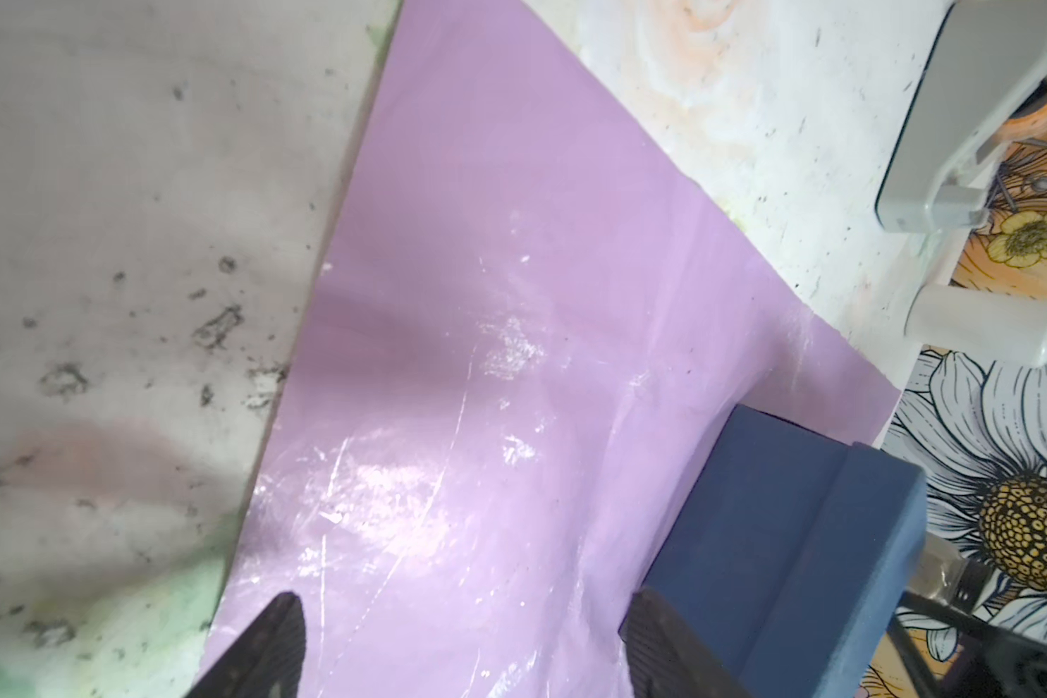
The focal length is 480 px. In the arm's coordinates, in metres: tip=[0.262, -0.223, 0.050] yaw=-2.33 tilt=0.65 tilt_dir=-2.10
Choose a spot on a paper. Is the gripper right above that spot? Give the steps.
Paper: at (549, 317)
Going straight down, the gripper lands at: (374, 517)
Offset right in the image ≈ 0.058 m
Offset up in the image ≈ 0.042 m
Image right, in the arm's axes = (cos(yaw), sin(yaw)) = (cos(-2.33), sin(-2.33)) = (-0.688, -0.725)
Image up, in the arm's axes = (-sin(yaw), cos(yaw)) = (0.725, -0.688)
Move = offset right * image right + offset up * image up = 0.058 * (-0.688, -0.725) + 0.042 * (0.725, -0.688) = (-0.009, -0.071) m
Goal = tip + move = (0.262, -0.223) + (-0.009, -0.071) = (0.253, -0.294) m
Distance to move = sqrt((-0.009)^2 + (-0.071)^2) = 0.072 m
Lined up (within 0.02 m)? 0.072 >= 0.02, so no
